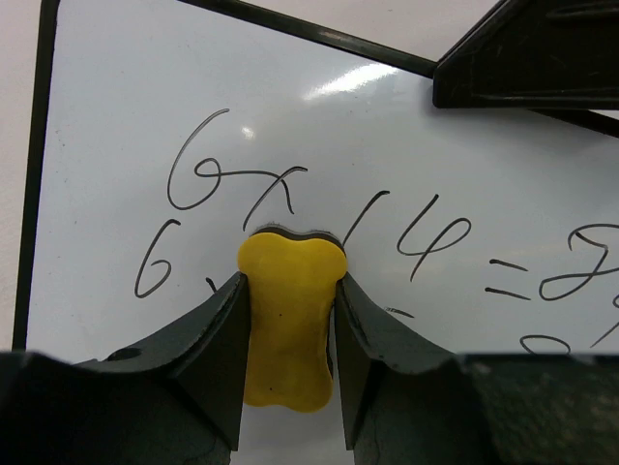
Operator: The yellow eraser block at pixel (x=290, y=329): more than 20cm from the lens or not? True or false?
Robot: false
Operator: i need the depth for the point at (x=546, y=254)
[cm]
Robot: 14.8cm
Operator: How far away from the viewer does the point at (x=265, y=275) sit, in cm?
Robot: 13.3cm
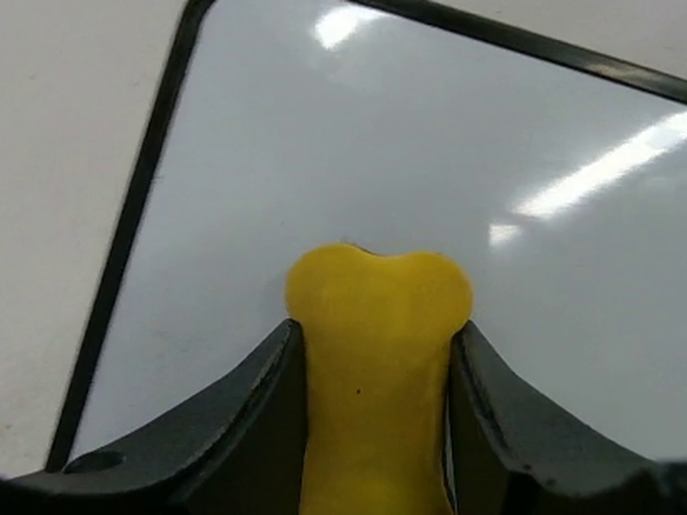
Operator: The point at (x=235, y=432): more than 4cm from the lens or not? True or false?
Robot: true
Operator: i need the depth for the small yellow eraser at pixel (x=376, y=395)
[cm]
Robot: 13.6cm
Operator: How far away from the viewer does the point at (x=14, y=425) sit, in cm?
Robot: 22.9cm
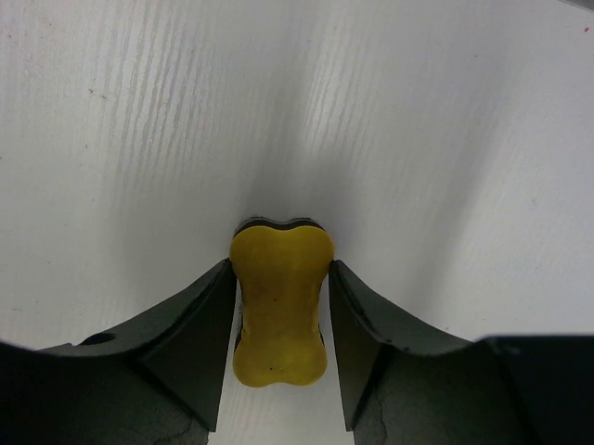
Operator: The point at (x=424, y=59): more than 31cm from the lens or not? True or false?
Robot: false
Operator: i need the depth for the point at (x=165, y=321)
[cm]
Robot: 8.6cm
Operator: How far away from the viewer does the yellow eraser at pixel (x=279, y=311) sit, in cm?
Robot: 14.4cm
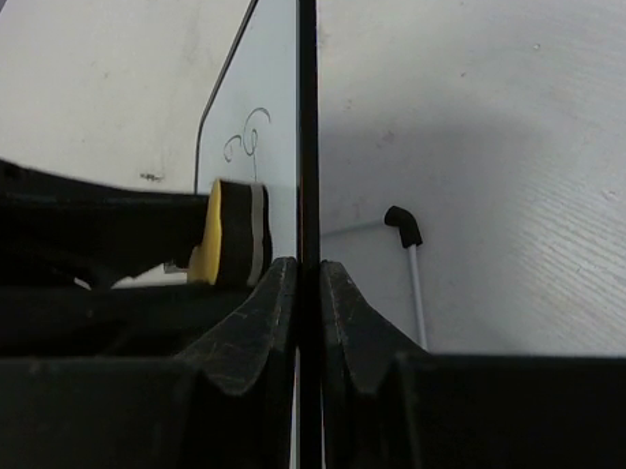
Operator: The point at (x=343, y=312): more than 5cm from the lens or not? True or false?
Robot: true
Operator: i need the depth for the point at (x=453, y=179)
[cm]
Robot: 28.0cm
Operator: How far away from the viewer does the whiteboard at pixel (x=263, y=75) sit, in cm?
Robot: 20.0cm
